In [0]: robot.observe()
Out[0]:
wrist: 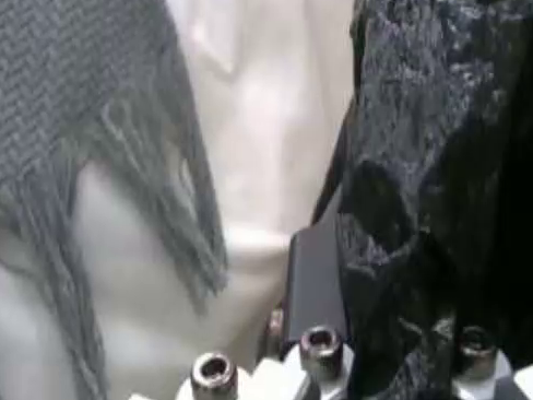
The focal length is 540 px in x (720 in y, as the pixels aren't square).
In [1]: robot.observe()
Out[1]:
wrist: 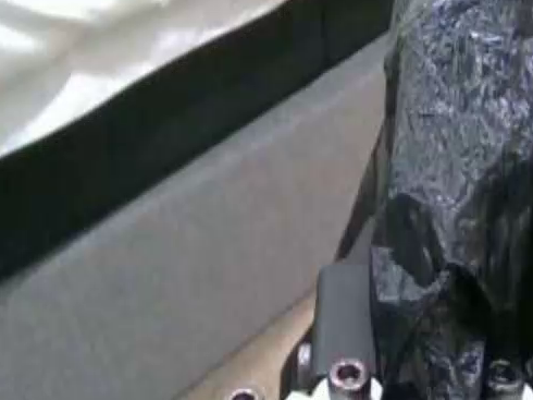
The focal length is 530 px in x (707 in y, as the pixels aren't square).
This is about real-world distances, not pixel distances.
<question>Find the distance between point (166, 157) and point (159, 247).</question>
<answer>approx. 6.1 centimeters</answer>
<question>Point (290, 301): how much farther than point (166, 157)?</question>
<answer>approx. 13.7 centimeters</answer>
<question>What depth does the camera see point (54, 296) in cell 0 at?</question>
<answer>approx. 27.2 centimeters</answer>
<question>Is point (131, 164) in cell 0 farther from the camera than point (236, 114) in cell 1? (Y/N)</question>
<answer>N</answer>
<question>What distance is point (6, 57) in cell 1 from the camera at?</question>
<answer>approx. 33.3 centimeters</answer>
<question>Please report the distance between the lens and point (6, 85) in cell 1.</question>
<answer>approx. 34.7 centimeters</answer>
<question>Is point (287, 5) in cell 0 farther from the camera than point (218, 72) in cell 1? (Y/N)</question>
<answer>N</answer>
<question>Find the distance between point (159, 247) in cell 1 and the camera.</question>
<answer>approx. 50.1 centimeters</answer>
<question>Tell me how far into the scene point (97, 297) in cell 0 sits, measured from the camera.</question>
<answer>approx. 28.1 centimeters</answer>
